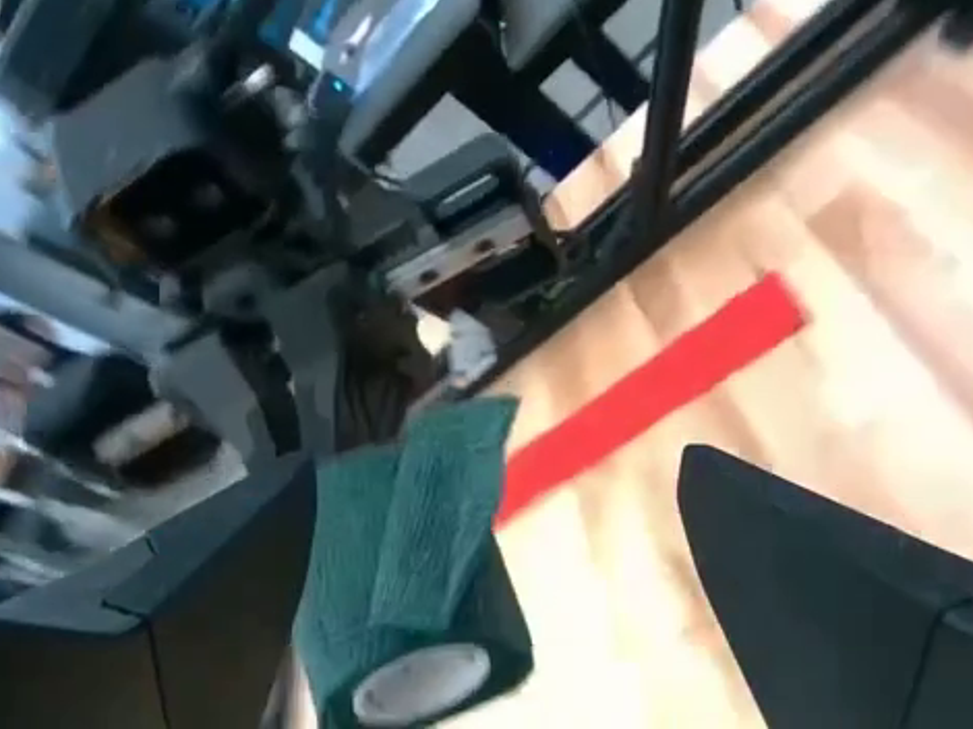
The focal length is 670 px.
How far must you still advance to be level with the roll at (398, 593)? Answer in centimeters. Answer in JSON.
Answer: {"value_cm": 1.8}
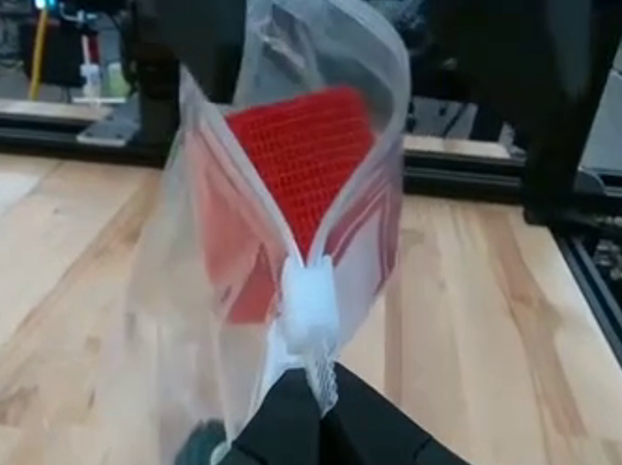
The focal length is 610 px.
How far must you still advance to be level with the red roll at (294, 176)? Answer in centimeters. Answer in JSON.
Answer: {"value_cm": 3.3}
